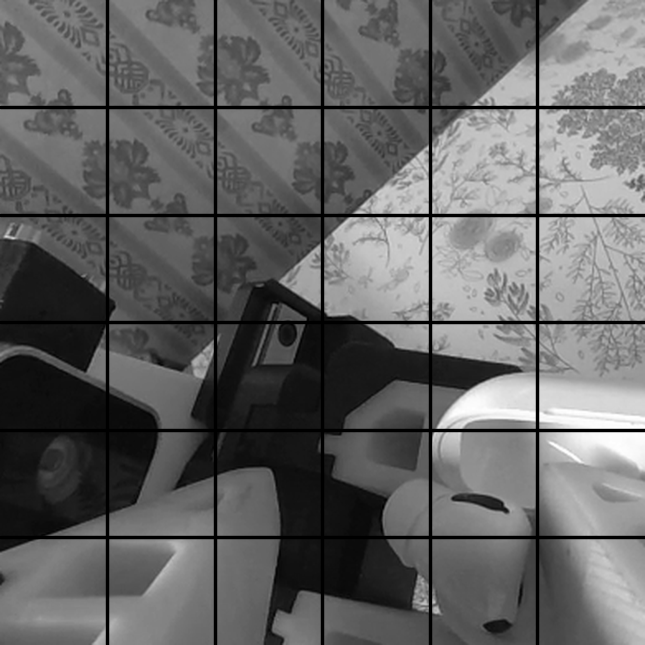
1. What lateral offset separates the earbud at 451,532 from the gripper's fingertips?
Close to 0.5 cm to the right.
